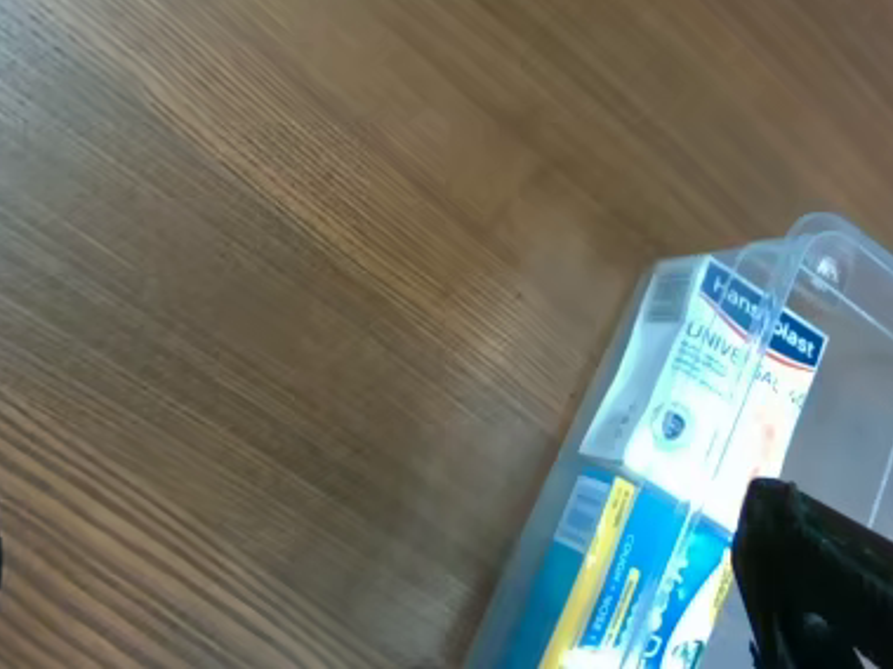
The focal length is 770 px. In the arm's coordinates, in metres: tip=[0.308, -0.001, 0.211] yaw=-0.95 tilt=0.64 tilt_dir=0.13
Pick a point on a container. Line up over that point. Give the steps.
Container: pixel (797, 366)
Where the gripper would land: (180, 382)
Gap right in the picture ≈ 0.276 m
Gap up in the picture ≈ 0.006 m
Picture right, in the arm's axes = (cos(yaw), sin(yaw)) = (cos(-0.95), sin(-0.95)) = (0.582, -0.813)
Picture up, in the arm's axes = (-sin(yaw), cos(yaw)) = (0.813, 0.582)
Move = gap right * picture right + gap up * picture up = 0.276 * (0.582, -0.813) + 0.006 * (0.813, 0.582) = (0.166, -0.221) m
New position = tip + move = (0.308, -0.001) + (0.166, -0.221) = (0.474, -0.222) m
Length of the move = sqrt(0.166^2 + (-0.221)^2) = 0.276 m
Lined up before moving (within 0.02 m)? 0.276 >= 0.02, so no
